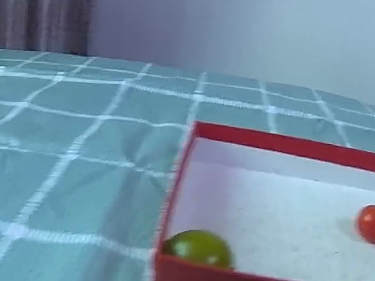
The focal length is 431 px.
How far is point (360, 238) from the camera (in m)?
0.293
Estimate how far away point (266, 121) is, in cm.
49.4
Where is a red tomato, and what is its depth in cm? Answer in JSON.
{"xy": [372, 224], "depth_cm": 28.2}
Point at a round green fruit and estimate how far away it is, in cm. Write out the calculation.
Location: (198, 249)
Endpoints: (165, 241), (231, 253)
Apparent size = √((231 - 165)² + (253 - 241)²) = 67 px
Real size ≈ 3.2 cm
Depth = focal length × real size / apparent size = 431 × 3.2 / 67 = 20.6 cm
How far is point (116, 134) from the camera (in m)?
0.381
